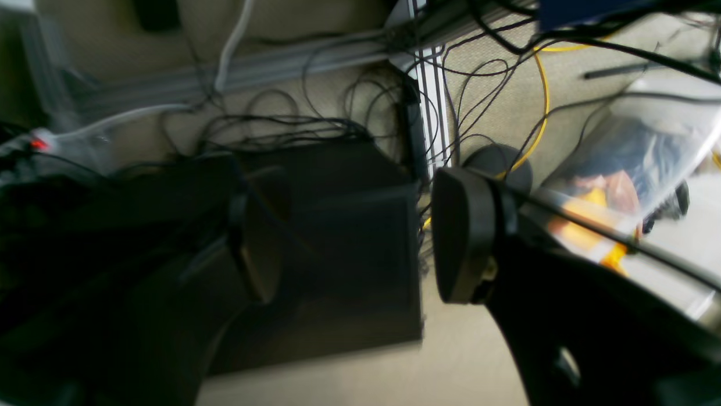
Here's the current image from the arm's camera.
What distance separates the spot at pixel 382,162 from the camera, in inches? Estimated at 18 inches.
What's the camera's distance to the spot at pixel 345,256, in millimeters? Roughly 376 millimeters from the viewpoint.
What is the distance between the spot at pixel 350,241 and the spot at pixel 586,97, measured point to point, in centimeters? approx 81 centimeters
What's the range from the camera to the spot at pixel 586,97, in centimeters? Maybe 80 centimeters.
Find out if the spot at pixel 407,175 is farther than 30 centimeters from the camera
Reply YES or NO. YES
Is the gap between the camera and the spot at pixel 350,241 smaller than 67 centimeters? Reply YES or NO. YES
